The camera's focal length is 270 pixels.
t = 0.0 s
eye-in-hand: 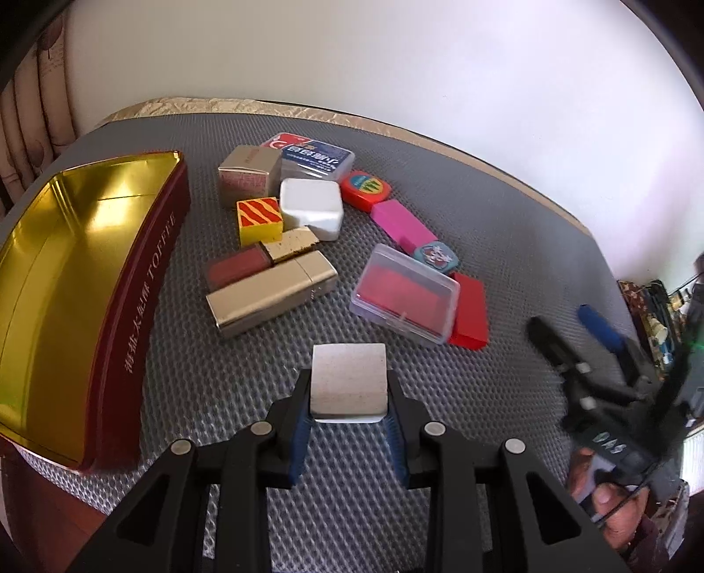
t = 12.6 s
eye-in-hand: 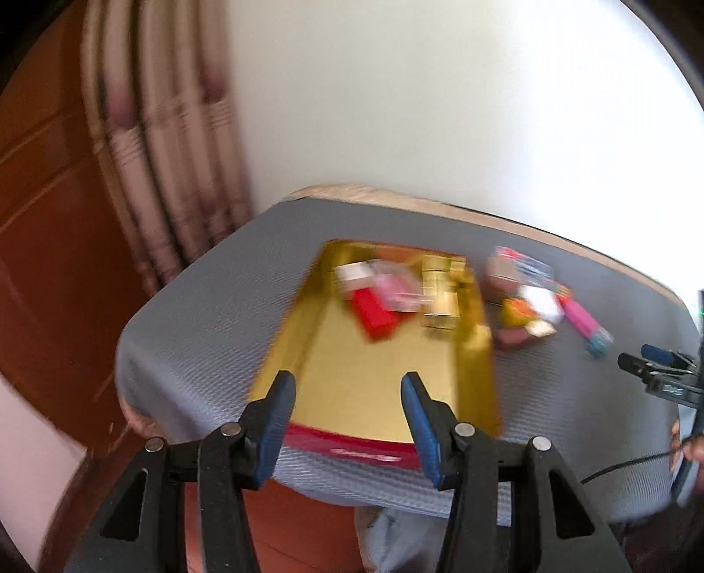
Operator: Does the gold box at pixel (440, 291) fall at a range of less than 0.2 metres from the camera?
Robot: No.
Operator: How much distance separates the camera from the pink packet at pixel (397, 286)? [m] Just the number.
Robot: 0.302
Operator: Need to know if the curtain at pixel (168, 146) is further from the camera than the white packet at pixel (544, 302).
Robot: Yes.
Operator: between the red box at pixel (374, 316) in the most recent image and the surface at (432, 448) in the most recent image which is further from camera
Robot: red box at pixel (374, 316) in the most recent image
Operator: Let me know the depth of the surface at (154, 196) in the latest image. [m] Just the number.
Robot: 0.539
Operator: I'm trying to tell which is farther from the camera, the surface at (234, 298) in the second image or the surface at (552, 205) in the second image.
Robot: surface at (552, 205) in the second image
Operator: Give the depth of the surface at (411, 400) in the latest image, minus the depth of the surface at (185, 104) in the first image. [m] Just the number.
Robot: -0.237
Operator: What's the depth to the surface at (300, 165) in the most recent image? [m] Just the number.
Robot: 0.696
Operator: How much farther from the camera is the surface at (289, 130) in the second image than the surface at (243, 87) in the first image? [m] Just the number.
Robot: 0.269
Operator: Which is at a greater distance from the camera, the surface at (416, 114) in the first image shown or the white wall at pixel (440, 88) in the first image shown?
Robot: surface at (416, 114) in the first image shown
